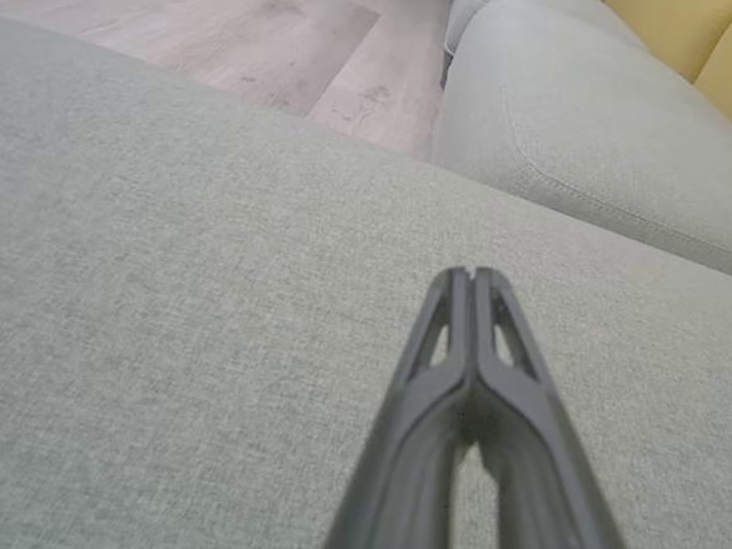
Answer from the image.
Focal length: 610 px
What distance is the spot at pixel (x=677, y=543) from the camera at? 20.0 centimetres
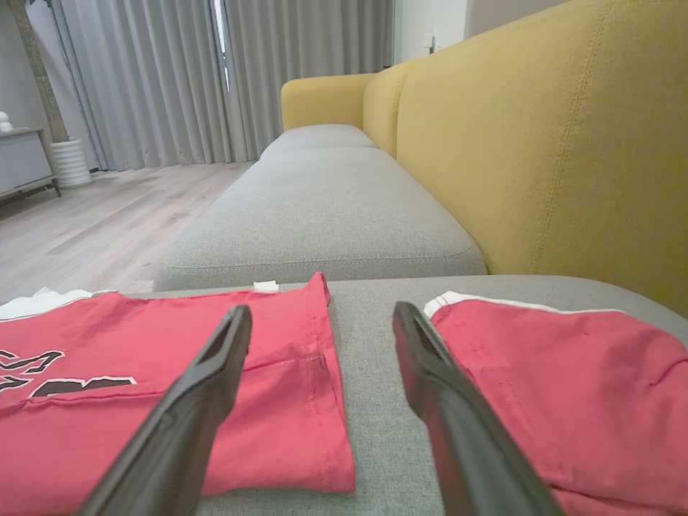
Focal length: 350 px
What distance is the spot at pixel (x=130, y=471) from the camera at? 5.3 centimetres
